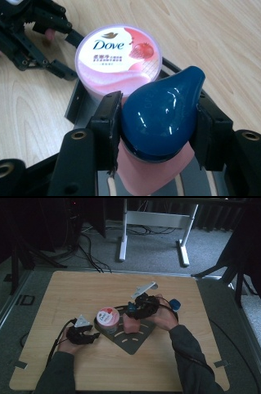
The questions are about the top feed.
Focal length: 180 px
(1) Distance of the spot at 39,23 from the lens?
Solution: ~25.1 cm
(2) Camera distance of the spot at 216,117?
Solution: ~7.5 cm
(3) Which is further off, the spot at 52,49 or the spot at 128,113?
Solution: the spot at 52,49
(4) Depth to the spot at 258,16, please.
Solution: ~32.2 cm
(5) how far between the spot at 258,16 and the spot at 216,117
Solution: ~35.9 cm
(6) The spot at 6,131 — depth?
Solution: ~23.7 cm
